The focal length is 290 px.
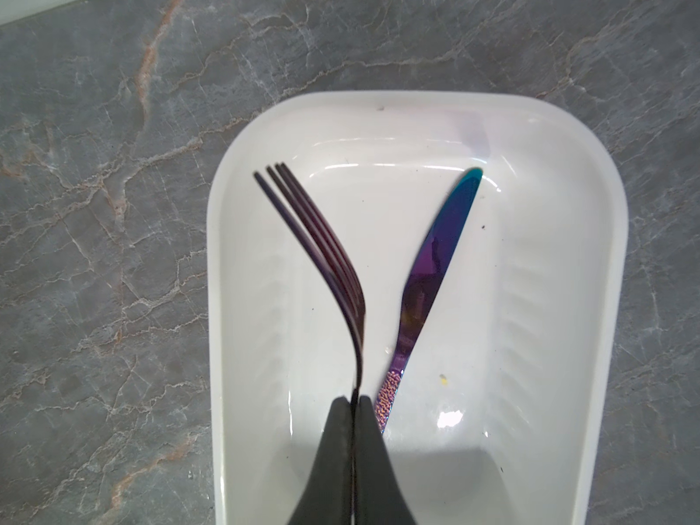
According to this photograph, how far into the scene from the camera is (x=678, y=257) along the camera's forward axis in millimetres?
173

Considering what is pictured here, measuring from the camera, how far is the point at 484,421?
19.3 centimetres

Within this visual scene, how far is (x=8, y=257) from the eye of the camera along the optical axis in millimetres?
200

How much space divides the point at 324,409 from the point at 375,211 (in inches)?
4.99

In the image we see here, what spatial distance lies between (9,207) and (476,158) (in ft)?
0.984

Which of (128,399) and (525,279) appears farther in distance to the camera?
(128,399)

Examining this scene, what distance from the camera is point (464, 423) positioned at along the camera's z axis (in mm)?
195

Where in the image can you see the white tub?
(249, 295)

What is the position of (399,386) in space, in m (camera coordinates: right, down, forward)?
(0.032, 0.075, 0.193)

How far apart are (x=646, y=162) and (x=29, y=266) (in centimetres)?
39.3

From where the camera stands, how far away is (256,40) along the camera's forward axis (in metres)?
0.168

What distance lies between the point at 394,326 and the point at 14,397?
27.8 cm

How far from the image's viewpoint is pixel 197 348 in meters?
0.202

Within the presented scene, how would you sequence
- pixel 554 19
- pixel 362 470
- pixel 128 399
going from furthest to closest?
1. pixel 128 399
2. pixel 554 19
3. pixel 362 470

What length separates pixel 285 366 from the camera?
0.639ft

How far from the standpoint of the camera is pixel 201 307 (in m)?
0.197

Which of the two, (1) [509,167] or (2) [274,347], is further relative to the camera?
(2) [274,347]

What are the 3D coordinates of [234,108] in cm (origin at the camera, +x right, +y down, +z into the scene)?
(-7.0, -8.7, 17.5)
